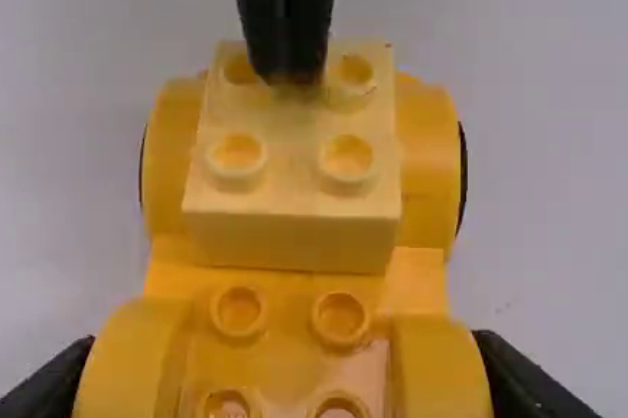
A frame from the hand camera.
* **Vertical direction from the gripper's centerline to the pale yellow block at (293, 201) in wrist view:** Up.
